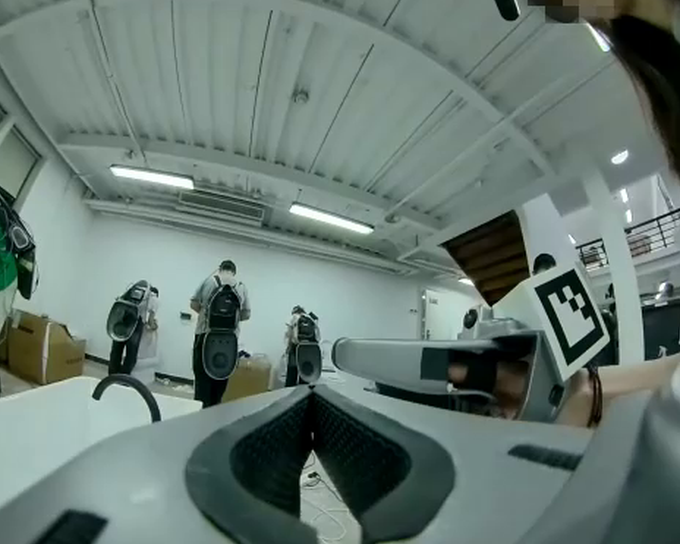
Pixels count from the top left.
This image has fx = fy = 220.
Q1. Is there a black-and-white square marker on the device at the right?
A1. Yes, the device at the right has a black-and-white square marker on it.

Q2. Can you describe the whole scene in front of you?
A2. I'm in a bright indoor room with white walls, a ribbed ceiling and long ceiling lights. Several people with packs on their backs stand toward the far wall, and there are cardboard boxes on the floor. Close to me are dark textured gripper jaws, a white surface with a curved dark piece at its edge, and a grey hand-held device with a patterned marker.

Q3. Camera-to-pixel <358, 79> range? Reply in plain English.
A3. Roughly 1.50 m from the viewpoint.

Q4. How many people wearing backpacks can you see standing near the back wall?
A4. There are three people wearing backpacks near the back wall.

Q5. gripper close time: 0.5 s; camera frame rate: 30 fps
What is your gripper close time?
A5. My gripper close time is 0.5 s.

